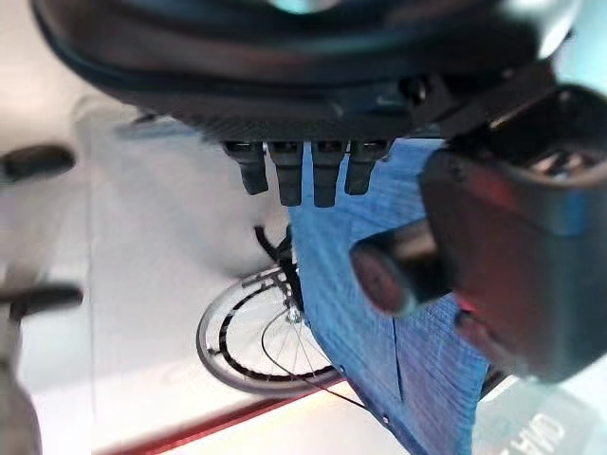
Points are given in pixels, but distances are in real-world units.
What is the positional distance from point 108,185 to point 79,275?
0.226m

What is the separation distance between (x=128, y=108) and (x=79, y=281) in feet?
1.369

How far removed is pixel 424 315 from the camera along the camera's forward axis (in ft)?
0.950

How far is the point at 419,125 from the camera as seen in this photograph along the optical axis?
0.206 feet

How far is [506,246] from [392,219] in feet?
0.785

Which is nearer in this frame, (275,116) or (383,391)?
(275,116)

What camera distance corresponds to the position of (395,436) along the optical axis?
16.44 inches

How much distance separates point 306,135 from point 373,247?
0.163 feet

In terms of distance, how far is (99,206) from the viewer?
65.3cm

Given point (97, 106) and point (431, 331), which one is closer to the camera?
point (431, 331)

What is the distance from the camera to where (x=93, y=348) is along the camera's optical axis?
73.7 cm

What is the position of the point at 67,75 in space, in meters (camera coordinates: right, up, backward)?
(-0.493, 0.320, -0.557)

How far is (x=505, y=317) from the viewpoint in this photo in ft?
0.267

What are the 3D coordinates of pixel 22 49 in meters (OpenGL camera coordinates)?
(-0.542, 0.344, -0.505)

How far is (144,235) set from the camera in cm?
72.8

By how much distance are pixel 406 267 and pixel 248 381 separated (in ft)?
1.954

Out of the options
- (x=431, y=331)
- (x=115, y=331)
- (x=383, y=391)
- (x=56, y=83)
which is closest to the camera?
(x=431, y=331)

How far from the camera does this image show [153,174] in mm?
697

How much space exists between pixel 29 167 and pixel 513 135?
0.774 metres

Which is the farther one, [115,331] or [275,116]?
[115,331]

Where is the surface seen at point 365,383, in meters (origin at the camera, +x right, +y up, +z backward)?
(0.076, -0.234, -0.459)

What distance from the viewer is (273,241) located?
0.956 metres

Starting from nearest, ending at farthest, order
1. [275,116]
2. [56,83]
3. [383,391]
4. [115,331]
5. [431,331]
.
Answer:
[275,116] → [431,331] → [383,391] → [56,83] → [115,331]
